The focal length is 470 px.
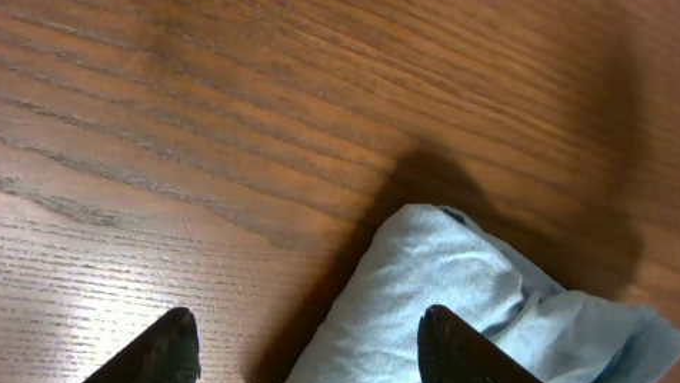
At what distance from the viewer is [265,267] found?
8.48 inches

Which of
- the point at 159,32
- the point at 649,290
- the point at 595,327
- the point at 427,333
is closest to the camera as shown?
the point at 427,333

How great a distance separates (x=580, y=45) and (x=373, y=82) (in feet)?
0.400

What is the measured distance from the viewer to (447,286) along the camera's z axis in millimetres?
217

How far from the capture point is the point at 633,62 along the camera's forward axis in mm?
267

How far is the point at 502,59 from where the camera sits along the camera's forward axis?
0.755 ft

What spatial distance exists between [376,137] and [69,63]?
0.425ft

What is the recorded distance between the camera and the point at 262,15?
0.177 metres

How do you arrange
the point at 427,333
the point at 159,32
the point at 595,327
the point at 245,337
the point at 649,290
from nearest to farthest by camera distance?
the point at 427,333 < the point at 159,32 < the point at 245,337 < the point at 595,327 < the point at 649,290

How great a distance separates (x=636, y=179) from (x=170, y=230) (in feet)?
0.919

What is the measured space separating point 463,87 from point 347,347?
0.434 feet

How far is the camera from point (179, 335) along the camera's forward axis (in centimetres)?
8.3

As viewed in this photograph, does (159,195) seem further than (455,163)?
No

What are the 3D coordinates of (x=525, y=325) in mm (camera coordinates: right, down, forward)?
(92, 67, 242)

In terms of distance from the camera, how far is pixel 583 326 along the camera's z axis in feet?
0.840

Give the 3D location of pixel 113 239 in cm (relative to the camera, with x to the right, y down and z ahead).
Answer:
(-9.2, 1.9, 18.3)

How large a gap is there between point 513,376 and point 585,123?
236 mm

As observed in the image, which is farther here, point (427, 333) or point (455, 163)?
point (455, 163)

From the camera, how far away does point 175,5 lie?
164mm

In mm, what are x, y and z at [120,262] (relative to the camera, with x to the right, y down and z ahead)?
(-91, 29, 187)

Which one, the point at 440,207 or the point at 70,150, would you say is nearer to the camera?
the point at 70,150

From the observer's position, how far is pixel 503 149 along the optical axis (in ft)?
0.818
